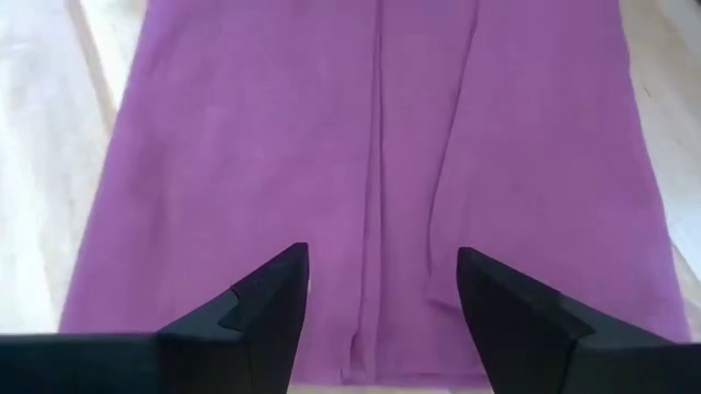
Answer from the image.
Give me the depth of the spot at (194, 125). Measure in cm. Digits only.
16.7
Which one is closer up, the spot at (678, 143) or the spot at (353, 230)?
spot at (353, 230)
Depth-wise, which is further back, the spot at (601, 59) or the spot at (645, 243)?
spot at (601, 59)
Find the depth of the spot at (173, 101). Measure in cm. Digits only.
17.0
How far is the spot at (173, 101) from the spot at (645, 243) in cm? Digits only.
23.9
